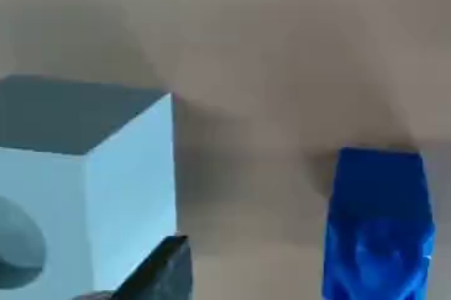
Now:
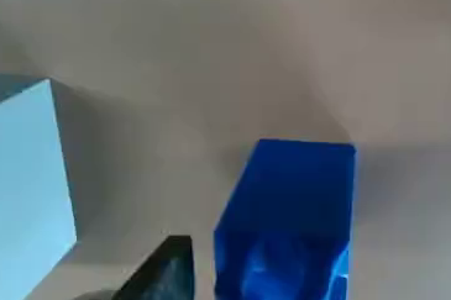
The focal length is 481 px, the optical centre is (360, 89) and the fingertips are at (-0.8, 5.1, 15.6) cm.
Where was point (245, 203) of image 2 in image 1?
[346, 195]
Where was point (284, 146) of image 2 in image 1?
[364, 154]
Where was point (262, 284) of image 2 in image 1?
[368, 258]
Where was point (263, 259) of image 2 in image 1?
[368, 238]
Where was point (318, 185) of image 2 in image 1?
[401, 181]
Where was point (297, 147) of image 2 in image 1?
[374, 156]
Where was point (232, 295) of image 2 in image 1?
[347, 265]
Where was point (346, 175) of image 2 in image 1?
[422, 174]
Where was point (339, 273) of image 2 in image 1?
[425, 253]
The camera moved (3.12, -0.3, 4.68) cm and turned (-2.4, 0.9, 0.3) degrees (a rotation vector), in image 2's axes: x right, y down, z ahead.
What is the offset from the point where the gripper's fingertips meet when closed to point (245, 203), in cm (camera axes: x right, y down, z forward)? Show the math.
Same point in image 1: (346, 195)
Lens distortion: small
With the camera's turn undone = (346, 195) rotated by (2.4, -0.9, -0.3) degrees = (339, 174)
Shift in x = 339 − 245 = 94 px
Pixels from centre = 339 − 360 = -21 px
Depth = (focal length × move right − pixels from centre × move ahead) ÷ shift = (481 × 3.12 − (-21) × 4.68) ÷ 94 = (1500.72 − (-98.28)) ÷ 94 = 1599 ÷ 94 = 17.0 cm
Right of the camera = (x − centre x) × depth ÷ focal length = (245 − 360) × 17.0 ÷ 481 = -4.1 cm
Down from the camera = (y − centre y) × depth ÷ focal length = (203 − 89) × 17.0 ÷ 481 = 4.0 cm
From the fingertips = (right, down, depth) − fingertips = (-4.1, 4.0, 17.0) − (-0.8, 5.1, 15.6) = (-3.3, -1.1, 1.4) cm
Between the fingers? maybe
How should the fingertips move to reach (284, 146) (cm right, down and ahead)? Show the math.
Same point in image 1: (364, 154)
Lens distortion: small
With the camera's turn undone = (364, 154) rotated by (2.4, -0.9, -0.3) degrees = (357, 134)
Shift in x = 357 − 284 = 73 px
Pixels from centre = 357 − 360 = -3 px
Depth = (focal length × move right − pixels from centre × move ahead) ÷ shift = (481 × 3.12 − (-3) × 4.68) ÷ 73 = (1500.72 − (-14.04)) ÷ 73 = 1514.76 ÷ 73 = 20.8 cm
Right of the camera = (x − centre x) × depth ÷ focal length = (284 − 360) × 20.8 ÷ 481 = -3.3 cm
Down from the camera = (y − centre y) × depth ÷ focal length = (146 − 89) × 20.8 ÷ 481 = 2.5 cm
From the fingertips = (right, down, depth) − fingertips = (-3.3, 2.5, 20.8) − (-0.8, 5.1, 15.6) = (-2.5, -2.6, 5.2) cm
Between the fingers? no
